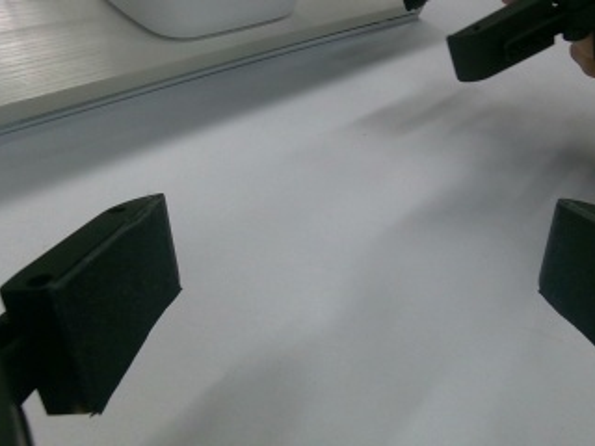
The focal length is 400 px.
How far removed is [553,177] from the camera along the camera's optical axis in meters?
0.230

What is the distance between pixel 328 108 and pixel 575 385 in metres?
0.190

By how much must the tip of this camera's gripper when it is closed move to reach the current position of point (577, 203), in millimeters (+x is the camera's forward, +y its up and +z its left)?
(-28, 11, -42)

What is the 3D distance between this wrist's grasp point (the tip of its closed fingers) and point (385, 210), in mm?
87

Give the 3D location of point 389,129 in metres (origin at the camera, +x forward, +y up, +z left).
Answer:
(0.243, 0.058, -0.057)

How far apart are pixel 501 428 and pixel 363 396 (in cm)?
4.8

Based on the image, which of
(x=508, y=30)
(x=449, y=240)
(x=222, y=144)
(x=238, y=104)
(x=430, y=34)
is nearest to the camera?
(x=508, y=30)

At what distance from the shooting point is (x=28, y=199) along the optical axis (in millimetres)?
174

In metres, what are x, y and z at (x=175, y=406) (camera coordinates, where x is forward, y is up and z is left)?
(0.126, -0.056, 0.037)

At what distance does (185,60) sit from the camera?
0.775ft

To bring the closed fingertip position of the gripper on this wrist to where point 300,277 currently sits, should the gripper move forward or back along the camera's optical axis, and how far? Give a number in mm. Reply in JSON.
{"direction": "forward", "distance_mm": 51}

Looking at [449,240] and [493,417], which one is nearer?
[493,417]

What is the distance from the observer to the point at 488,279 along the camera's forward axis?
6.80 inches

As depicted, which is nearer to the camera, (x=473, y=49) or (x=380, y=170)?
(x=473, y=49)

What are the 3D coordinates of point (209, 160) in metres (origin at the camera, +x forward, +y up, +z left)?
(0.204, 0.031, 0.043)

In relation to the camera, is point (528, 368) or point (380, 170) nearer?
point (528, 368)

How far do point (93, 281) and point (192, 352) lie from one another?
7.6 centimetres

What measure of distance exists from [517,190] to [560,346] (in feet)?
0.316

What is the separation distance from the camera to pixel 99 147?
20.1 cm

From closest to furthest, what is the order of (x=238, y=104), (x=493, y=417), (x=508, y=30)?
(x=493, y=417) → (x=508, y=30) → (x=238, y=104)

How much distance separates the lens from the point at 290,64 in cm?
27.9

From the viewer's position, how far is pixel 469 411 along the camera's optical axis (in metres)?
0.132

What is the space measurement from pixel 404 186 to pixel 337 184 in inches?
1.42

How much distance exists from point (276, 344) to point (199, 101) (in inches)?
6.13

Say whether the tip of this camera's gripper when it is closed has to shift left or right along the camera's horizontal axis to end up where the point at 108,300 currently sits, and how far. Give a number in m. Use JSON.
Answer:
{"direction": "left", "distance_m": 0.053}

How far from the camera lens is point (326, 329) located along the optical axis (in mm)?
149

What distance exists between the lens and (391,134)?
23.9 cm
